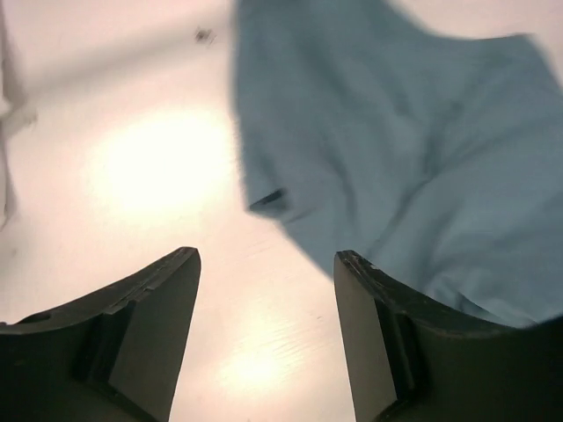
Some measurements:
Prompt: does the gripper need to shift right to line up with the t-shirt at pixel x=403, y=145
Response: Yep

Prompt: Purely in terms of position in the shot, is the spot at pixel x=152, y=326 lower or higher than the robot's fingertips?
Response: Lower

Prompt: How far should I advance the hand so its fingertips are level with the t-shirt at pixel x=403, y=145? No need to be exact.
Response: 21 cm

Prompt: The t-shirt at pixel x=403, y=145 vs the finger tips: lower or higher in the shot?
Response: Higher

